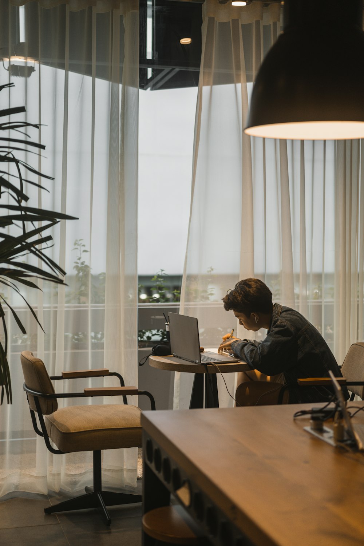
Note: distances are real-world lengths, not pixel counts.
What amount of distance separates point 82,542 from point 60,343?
121cm

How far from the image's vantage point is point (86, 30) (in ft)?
12.2

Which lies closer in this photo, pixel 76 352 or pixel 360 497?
pixel 360 497

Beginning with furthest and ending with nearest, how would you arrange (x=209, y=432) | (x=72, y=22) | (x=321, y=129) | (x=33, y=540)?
(x=72, y=22), (x=33, y=540), (x=321, y=129), (x=209, y=432)

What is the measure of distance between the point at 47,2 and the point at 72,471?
3.00m

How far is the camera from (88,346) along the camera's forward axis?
3760 mm

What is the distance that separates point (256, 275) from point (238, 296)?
66cm

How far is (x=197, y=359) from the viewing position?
10.9 feet

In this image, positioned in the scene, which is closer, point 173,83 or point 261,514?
point 261,514

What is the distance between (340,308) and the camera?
13.6 ft

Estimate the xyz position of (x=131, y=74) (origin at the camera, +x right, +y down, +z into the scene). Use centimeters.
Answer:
(-33, -131, 380)

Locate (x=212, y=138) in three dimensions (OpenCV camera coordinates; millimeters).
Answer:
(207, -928, 3975)

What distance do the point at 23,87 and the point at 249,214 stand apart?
66.5 inches

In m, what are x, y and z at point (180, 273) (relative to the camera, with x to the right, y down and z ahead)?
(-0.01, 0.00, 4.38)

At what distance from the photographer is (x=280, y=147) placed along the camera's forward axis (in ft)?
13.2

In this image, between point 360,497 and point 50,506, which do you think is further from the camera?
point 50,506

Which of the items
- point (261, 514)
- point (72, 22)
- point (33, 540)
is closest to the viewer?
point (261, 514)

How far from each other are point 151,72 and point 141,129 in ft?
1.35

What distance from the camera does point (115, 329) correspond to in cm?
375

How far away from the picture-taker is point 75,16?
3.73m

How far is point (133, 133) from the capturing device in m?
3.80

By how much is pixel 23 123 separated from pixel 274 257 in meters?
2.09

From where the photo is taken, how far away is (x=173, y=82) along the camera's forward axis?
14.0 ft
